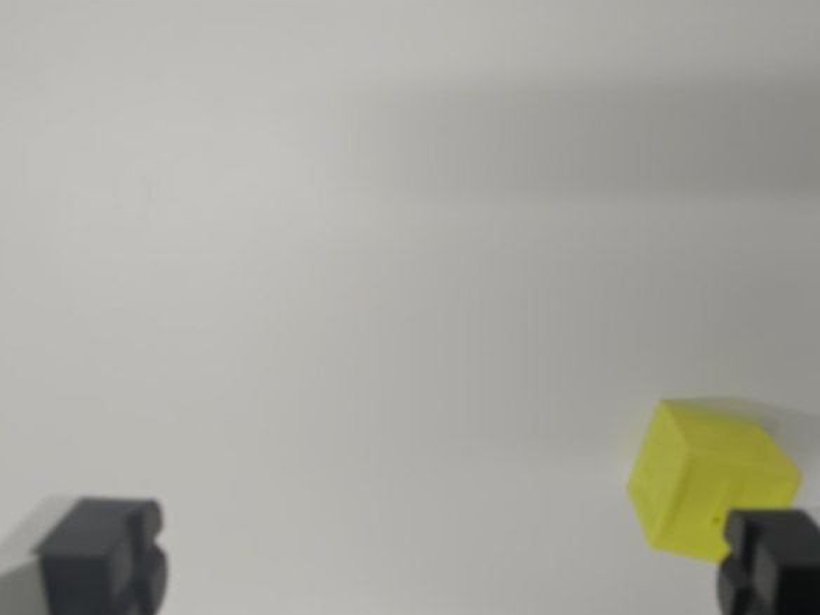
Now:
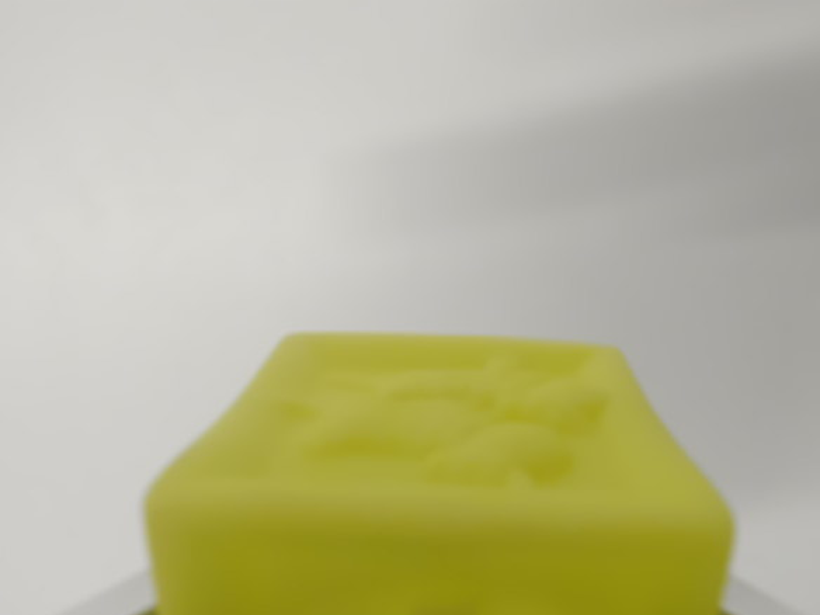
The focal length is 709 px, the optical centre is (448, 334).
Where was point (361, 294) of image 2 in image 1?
[599, 469]
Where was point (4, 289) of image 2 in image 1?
[286, 407]
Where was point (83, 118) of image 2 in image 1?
[404, 284]
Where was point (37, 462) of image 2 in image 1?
[266, 552]
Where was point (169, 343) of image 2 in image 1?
[417, 477]
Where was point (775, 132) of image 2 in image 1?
out of view
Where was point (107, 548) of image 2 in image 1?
out of view
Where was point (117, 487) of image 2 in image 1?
[331, 585]
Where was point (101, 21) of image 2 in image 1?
[447, 210]
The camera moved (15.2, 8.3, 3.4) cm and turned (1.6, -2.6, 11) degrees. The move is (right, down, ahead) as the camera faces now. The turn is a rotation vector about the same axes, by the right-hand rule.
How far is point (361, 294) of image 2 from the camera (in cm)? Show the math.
Match in image 1: (599, 469)
Lens distortion: small
Without the rotation = (599, 469) rotated by (-1.6, 2.6, -11) degrees = (659, 456)
Shift in x = 659 - 361 = 298 px
Pixels from centre = 659 - 448 = 211 px
Depth = (focal length × move right - pixels from centre × move ahead) / shift = (709 × 15.2 - 211 × 3.4) / 298 = (10776.8 - 717.4) / 298 = 10059.4 / 298 = 33.8 cm
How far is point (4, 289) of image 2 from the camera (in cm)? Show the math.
Match in image 1: (286, 407)
Lens distortion: small
Without the rotation = (286, 407) rotated by (-1.6, 2.6, -11) degrees = (337, 453)
Shift in x = 337 - 4 = 333 px
Pixels from centre = 337 - 448 = -111 px
Depth = (focal length × move right - pixels from centre × move ahead) / shift = (709 × 15.2 - (-111) × 3.4) / 333 = (10776.8 - (-377.4)) / 333 = 11154.2 / 333 = 33.5 cm
